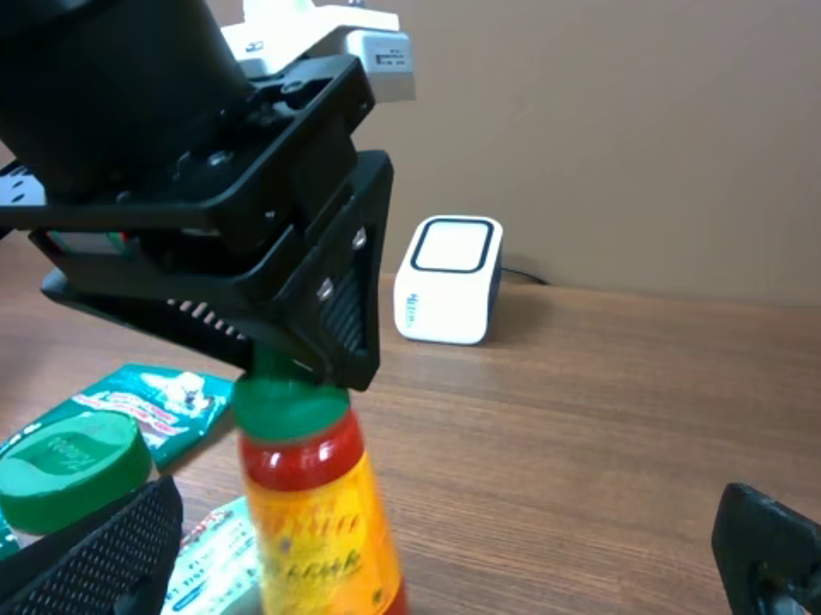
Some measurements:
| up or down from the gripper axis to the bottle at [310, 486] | down |
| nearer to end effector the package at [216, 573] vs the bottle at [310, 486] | the bottle |
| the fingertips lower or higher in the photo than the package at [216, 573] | higher |
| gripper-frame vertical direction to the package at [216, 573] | down |
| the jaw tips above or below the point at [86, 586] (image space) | above |
